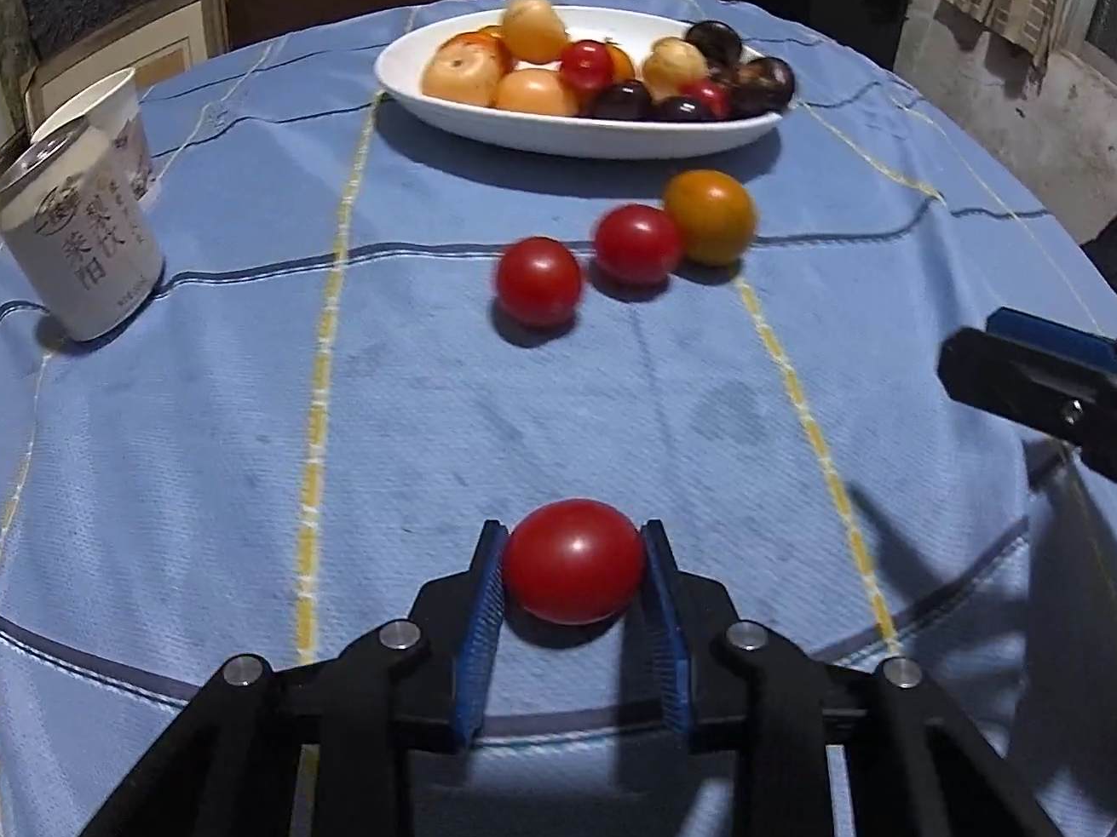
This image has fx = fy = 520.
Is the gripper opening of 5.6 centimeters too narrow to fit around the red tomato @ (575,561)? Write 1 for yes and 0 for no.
0
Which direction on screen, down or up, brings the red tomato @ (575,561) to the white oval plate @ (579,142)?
Up.
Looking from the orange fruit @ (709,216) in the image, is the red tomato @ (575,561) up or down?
Down.
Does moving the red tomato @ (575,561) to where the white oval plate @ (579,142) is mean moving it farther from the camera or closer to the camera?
Farther.
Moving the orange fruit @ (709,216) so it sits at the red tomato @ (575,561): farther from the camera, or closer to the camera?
Closer.
